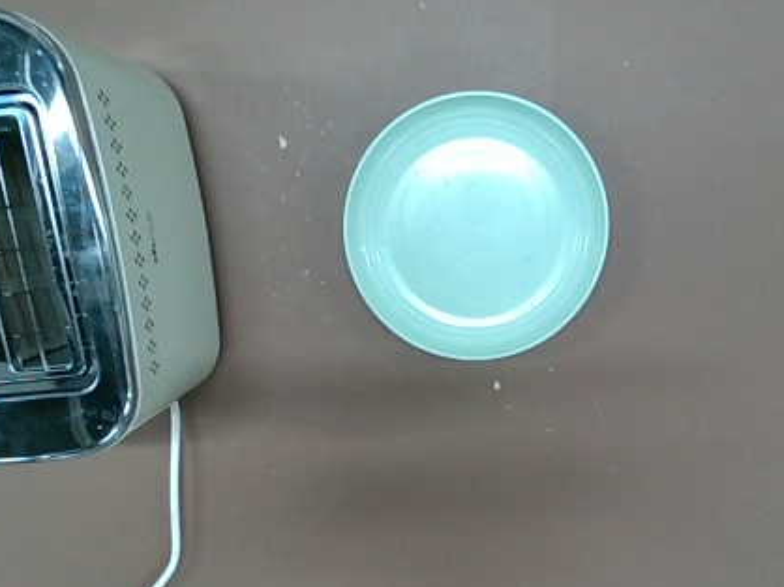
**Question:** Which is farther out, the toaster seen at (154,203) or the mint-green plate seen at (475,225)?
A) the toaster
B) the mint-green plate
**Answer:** B

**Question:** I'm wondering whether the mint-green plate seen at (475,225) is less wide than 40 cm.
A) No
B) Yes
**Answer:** B

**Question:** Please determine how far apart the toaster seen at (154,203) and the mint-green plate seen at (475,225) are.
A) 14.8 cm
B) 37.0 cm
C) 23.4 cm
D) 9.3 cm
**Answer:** C

